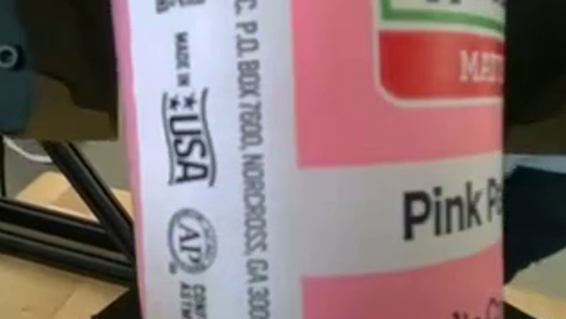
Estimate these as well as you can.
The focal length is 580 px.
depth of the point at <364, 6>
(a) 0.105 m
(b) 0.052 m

b

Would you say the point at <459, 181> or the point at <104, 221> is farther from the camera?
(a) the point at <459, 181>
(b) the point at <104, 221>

b

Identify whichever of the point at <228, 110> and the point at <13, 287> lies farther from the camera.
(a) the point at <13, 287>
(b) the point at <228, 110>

a

